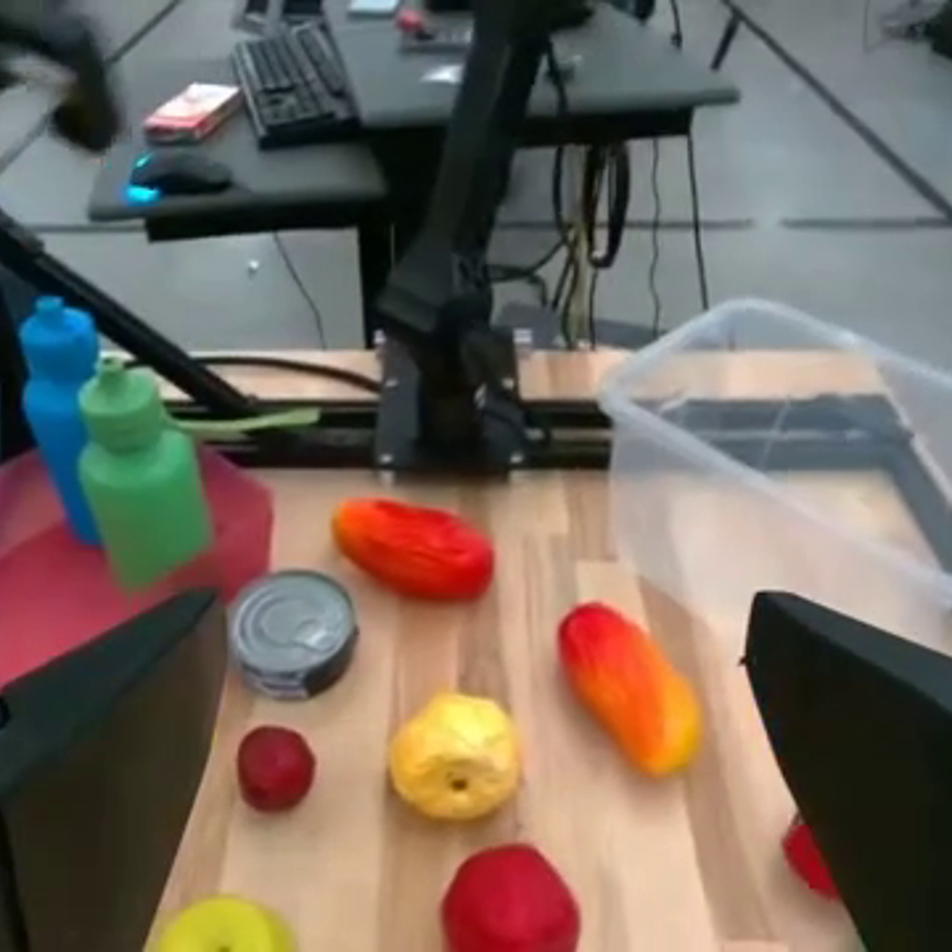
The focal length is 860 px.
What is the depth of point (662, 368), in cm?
59.8
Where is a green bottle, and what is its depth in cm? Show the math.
Position in the image: (146, 477)
Opposite edges: (102, 359), (173, 573)
Size in the image = sqrt((173 - 102)**2 + (573 - 359)**2) = 225 px
Actual size ~ 14.7 cm
Depth = focal length * actual size / size in the image = 860 * 14.7 / 225 = 56.2 cm
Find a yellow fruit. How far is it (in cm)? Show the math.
Position in the image: (456, 757)
Opposite edges: (390, 757), (519, 757)
Size in the image = 519 - 390 = 129 px
Actual size ~ 7.1 cm
Depth = focal length * actual size / size in the image = 860 * 7.1 / 129 = 47.3 cm
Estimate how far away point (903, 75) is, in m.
4.213
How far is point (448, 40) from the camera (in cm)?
123.2
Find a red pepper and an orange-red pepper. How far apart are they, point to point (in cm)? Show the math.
Red pepper: pixel (413, 548), depth ~ 60.0 cm
Orange-red pepper: pixel (628, 683), depth ~ 51.0 cm
Gap across the image ~ 14.6 cm
Depth gap = 60.0 - 51.0 = 9.0 cm
Total distance = sqrt(gap across the image**2 + depth gap**2) = sqrt(14.6**2 + 9.0**2) = 17.2 cm
